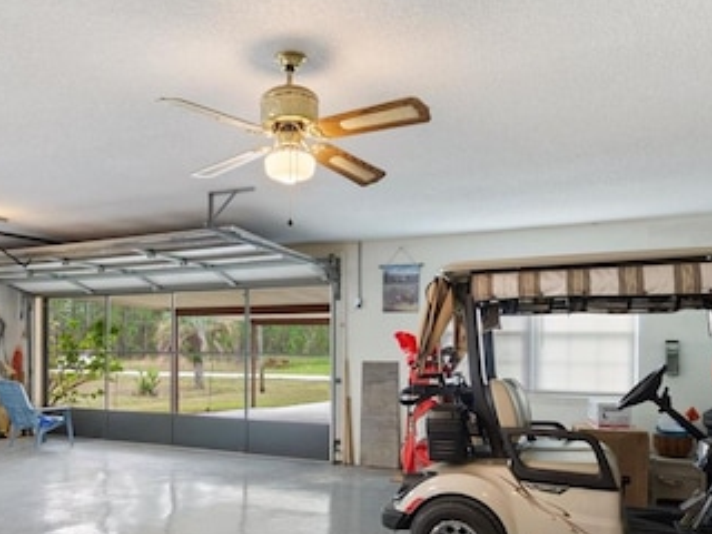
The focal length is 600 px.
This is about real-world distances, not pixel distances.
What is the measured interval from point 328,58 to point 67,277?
22.6 ft

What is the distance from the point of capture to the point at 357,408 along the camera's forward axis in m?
7.47

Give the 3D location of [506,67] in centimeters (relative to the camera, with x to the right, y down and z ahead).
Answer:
(69, -92, 312)

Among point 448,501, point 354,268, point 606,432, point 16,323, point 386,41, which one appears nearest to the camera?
point 386,41

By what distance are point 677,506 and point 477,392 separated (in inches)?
85.0

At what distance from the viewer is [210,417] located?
27.3 feet

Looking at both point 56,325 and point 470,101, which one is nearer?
point 470,101

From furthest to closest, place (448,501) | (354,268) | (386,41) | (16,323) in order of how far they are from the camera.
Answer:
1. (16,323)
2. (354,268)
3. (448,501)
4. (386,41)

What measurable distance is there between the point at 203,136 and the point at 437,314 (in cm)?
185

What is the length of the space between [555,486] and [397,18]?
8.19 ft

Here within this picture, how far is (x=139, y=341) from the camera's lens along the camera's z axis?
913 centimetres

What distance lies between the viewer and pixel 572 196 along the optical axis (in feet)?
18.6

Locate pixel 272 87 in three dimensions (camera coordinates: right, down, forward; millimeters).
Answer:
(-431, -865, 3088)

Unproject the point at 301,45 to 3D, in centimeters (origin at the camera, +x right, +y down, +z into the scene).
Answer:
(-26, -95, 277)

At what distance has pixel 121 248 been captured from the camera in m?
6.20

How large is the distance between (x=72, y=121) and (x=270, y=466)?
4868 mm

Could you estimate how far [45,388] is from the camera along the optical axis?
9538 millimetres

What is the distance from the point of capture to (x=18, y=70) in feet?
9.46

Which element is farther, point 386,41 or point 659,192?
point 659,192

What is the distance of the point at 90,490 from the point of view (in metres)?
5.48

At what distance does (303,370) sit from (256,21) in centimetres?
647

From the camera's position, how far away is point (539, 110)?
144 inches

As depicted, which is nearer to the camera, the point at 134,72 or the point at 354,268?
the point at 134,72
